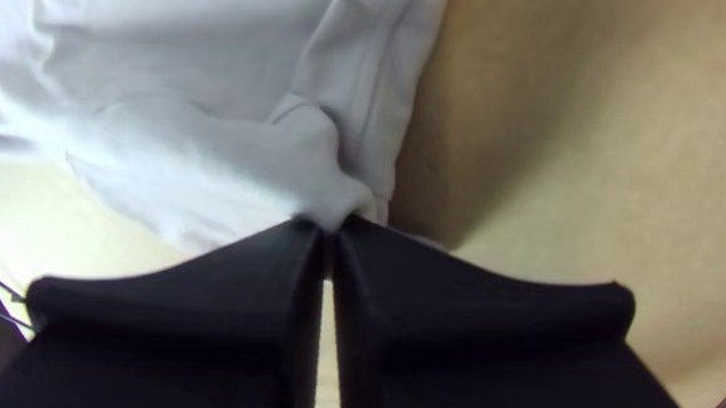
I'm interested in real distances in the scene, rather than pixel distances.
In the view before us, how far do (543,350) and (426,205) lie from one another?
0.482 ft

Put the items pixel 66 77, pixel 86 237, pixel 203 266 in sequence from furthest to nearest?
pixel 86 237
pixel 66 77
pixel 203 266

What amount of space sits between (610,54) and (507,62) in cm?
4.1

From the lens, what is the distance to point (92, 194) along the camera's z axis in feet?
0.761

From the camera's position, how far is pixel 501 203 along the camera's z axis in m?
0.181

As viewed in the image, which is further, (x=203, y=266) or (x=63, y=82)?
(x=63, y=82)

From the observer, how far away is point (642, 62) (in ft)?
0.433

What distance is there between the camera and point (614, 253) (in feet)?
0.604

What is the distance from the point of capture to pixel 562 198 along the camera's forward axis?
17.3 cm

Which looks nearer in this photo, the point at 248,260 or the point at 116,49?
the point at 248,260

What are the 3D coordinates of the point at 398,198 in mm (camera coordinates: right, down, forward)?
(16, -2, 191)

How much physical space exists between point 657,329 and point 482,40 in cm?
20.6

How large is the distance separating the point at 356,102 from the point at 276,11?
1.80 inches

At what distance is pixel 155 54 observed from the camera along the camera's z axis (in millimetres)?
166

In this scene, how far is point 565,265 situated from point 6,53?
337 mm

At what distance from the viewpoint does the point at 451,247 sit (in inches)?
7.91

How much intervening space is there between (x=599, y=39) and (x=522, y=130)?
4.6cm

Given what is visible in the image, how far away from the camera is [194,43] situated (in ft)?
0.524

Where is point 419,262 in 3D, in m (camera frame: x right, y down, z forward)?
(0.009, 0.010, 0.069)

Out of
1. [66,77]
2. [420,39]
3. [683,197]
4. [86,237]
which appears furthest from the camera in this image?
[86,237]

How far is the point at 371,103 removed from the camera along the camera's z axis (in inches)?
5.87

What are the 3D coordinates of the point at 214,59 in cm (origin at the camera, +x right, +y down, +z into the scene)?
(-6.0, -5.7, 16.2)
